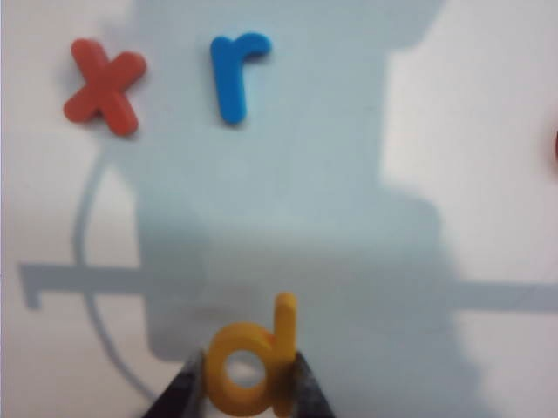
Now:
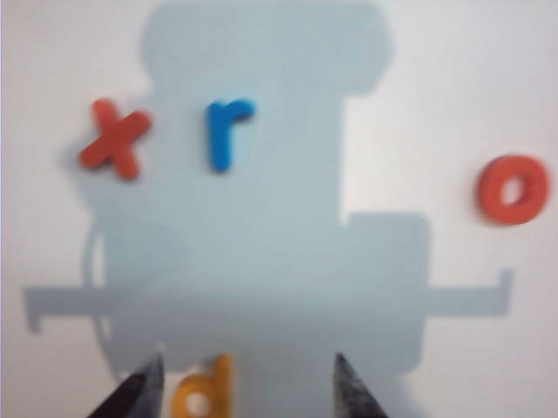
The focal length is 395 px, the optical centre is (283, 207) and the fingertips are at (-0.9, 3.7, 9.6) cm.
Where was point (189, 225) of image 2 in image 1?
[199, 189]
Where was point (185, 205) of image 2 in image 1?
[192, 166]
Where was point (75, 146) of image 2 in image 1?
[58, 97]
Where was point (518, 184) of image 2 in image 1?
out of view
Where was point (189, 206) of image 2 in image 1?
[197, 167]
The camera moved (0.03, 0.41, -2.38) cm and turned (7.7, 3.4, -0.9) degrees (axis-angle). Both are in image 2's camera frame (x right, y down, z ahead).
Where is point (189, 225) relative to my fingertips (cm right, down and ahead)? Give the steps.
Match in image 1: (199, 189)
Lens distortion: small
Corrected for the turn = (199, 189) rotated by (-7.7, -3.4, 0.9) degrees = (174, 241)
Shift in y = 241 − 225 = 16 px
Pixels from centre = 241 − 207 = 34 px
Depth = (focal length × move down − pixels from centre × move ahead) ÷ shift = (395 × 0.41 − 34 × (-2.38)) ÷ 16 = (161.95 − (-80.92)) ÷ 16 = 242.87 ÷ 16 = 15.2 cm
Right of the camera = (x − centre x) × depth ÷ focal length = (189 − 283) × 15.2 ÷ 395 = -3.6 cm
Down from the camera = (y − centre y) × depth ÷ focal length = (225 − 207) × 15.2 ÷ 395 = 0.7 cm
From the fingertips = (right, down, depth) − fingertips = (-3.6, 0.7, 15.2) − (-0.9, 3.7, 9.6) = (-2.7, -3.0, 5.6) cm
Is that point where the fingertips would close? no
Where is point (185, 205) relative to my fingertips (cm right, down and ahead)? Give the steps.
Match in image 1: (192, 166)
Lens distortion: small
Corrected for the turn = (192, 166) rotated by (-7.7, -3.4, 0.9) degrees = (168, 217)
Shift in x = 168 − 185 = -17 px
Pixels from centre = 168 − 283 = -115 px
Depth = (focal length × move right − pixels from centre × move ahead) ÷ shift = (395 × 0.03 − (-115) × (-2.38)) ÷ (-17) = (11.85 − 273.7) ÷ (-17) = -261.85 ÷ (-17) = 15.4 cm
Right of the camera = (x − centre x) × depth ÷ focal length = (185 − 283) × 15.4 ÷ 395 = -3.8 cm
Down from the camera = (y − centre y) × depth ÷ focal length = (205 − 207) × 15.4 ÷ 395 = -0.1 cm
From the fingertips = (right, down, depth) − fingertips = (-3.8, -0.1, 15.4) − (-0.9, 3.7, 9.6) = (-2.9, -3.8, 5.8) cm
Is that point where the fingertips would close? no
